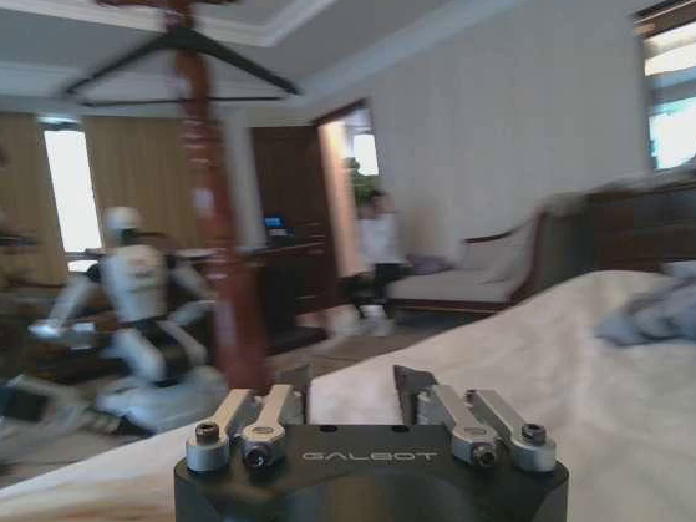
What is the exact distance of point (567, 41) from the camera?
3.32 m

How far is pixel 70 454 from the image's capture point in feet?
7.37

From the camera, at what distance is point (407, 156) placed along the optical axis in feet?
14.71

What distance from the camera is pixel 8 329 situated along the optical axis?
322.6 cm

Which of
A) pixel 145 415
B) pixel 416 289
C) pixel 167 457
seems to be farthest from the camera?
pixel 416 289

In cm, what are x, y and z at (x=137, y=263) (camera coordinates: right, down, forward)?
(-110.0, 1.3, 250.0)

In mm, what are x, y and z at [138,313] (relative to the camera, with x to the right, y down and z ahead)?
(-1103, 276, 2515)

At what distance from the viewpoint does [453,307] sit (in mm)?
3415

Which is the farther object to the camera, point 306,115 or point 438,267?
point 306,115

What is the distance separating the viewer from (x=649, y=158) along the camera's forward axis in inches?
120.22

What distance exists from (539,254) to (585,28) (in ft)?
5.13

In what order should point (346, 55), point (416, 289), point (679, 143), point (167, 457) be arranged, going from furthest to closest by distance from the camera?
point (346, 55) → point (416, 289) → point (679, 143) → point (167, 457)

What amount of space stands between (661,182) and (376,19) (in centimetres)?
245.4

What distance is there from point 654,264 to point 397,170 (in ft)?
7.94

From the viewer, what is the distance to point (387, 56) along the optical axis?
449.1 cm

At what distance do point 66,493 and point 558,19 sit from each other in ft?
12.49

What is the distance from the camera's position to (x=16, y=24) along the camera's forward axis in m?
3.17

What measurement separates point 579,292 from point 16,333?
11.593 ft

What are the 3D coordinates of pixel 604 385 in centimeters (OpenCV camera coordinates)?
(34.0, 16.6, 65.3)

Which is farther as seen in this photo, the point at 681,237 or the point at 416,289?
the point at 416,289

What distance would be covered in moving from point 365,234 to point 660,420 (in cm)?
355.6

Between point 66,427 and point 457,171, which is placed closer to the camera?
point 66,427

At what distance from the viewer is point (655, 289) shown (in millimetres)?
943
